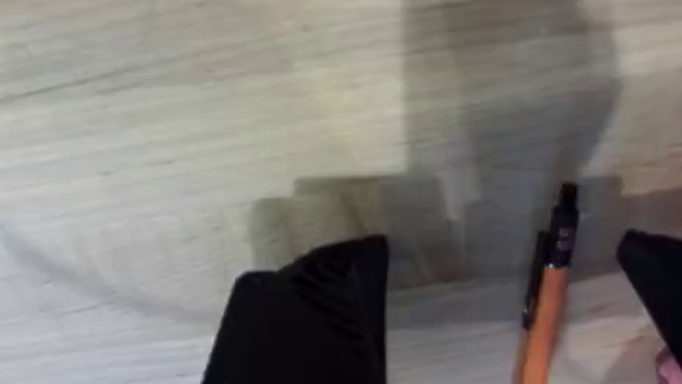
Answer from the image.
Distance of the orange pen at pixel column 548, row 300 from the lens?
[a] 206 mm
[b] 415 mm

[a]

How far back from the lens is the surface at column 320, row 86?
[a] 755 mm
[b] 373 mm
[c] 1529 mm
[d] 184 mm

[d]

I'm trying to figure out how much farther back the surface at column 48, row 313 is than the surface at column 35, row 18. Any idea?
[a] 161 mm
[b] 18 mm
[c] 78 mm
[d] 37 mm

[d]

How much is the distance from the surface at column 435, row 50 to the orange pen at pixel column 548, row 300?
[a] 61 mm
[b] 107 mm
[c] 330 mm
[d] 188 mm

[b]

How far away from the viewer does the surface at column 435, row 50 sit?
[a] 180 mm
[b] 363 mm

[a]

